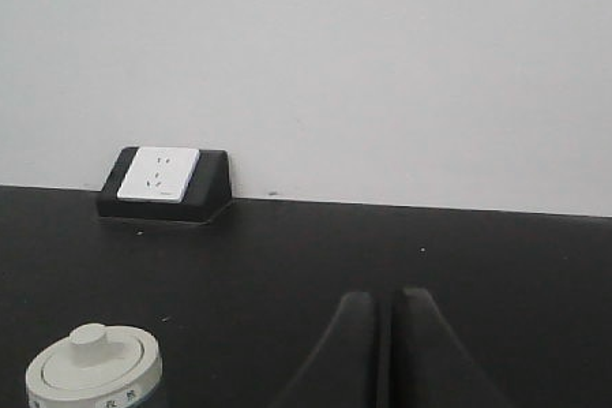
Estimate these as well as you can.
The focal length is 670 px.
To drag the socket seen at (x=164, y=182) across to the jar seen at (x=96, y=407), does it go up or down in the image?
Down
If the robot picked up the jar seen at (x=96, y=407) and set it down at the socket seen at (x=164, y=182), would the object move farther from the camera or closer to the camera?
Farther
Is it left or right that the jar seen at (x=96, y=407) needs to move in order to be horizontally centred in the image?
Right
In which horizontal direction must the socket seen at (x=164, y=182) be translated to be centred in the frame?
Right
